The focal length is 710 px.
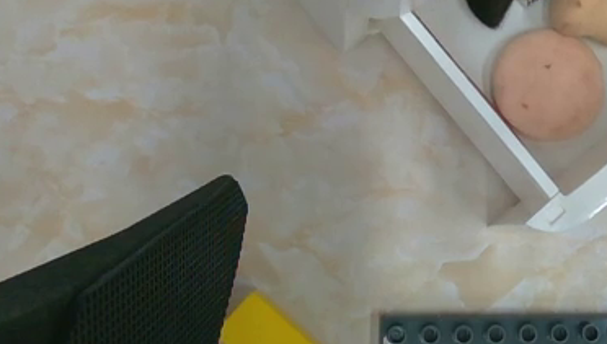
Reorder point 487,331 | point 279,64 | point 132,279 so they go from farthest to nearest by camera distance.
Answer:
point 279,64 > point 487,331 > point 132,279

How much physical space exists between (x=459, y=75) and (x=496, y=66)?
0.214 ft

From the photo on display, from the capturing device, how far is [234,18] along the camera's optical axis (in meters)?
0.372

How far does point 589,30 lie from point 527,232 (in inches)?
4.26

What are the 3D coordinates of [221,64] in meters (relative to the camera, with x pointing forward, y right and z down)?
(0.370, -0.040, -0.055)

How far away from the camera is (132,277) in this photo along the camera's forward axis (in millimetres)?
104

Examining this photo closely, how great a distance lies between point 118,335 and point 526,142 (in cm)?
28.7

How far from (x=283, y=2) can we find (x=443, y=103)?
10.0 cm

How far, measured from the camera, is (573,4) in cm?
32.1

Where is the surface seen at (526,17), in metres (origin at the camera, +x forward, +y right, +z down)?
(0.353, 0.117, -0.081)

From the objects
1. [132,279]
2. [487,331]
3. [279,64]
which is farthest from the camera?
[279,64]

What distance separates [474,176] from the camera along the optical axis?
35.8 cm

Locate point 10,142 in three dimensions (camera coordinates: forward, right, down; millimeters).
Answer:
(371, -137, -16)

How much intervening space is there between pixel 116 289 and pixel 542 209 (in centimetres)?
21.8

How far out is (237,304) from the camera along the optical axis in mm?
358

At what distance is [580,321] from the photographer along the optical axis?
0.343m

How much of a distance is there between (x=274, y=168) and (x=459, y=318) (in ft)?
0.386

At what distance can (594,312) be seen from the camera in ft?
1.145

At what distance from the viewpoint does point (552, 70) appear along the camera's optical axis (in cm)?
33.6

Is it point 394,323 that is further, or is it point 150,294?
point 394,323

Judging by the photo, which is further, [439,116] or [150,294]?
[439,116]

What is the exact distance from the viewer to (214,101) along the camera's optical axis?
1.209 feet

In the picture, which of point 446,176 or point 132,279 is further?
point 446,176
